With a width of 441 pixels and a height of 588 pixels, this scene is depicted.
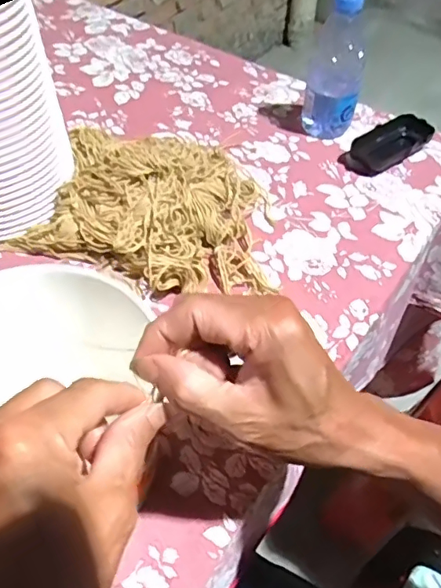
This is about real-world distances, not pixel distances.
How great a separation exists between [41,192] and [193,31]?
1608 mm

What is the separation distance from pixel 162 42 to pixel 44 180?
38.1 centimetres

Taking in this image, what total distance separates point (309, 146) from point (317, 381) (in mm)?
461

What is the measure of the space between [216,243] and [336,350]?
0.160m

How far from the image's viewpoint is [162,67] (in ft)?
2.494

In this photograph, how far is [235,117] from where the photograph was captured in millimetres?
690

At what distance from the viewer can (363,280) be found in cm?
51.5

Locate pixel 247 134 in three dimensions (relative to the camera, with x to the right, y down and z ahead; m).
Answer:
(0.035, -0.204, 0.668)

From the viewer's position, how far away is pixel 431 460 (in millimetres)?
292

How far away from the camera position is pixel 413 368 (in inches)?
39.73

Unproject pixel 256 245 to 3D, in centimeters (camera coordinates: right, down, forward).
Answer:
(3.7, -5.0, 53.7)

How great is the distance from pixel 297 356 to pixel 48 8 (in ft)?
2.848

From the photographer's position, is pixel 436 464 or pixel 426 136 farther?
pixel 426 136

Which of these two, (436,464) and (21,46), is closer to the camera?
(436,464)

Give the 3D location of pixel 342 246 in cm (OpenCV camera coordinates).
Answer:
(12.9, -5.0, 54.5)

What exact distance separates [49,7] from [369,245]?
69.8 cm

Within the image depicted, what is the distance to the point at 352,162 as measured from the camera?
2.034 ft

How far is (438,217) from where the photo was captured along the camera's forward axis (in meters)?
0.573

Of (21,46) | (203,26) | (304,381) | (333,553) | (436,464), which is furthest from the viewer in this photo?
(203,26)

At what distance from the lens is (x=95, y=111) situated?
2.277 ft

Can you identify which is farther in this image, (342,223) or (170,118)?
(170,118)

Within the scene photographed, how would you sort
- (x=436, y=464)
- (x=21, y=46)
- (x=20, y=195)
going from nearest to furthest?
(x=436, y=464)
(x=21, y=46)
(x=20, y=195)

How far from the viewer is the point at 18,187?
0.534 m
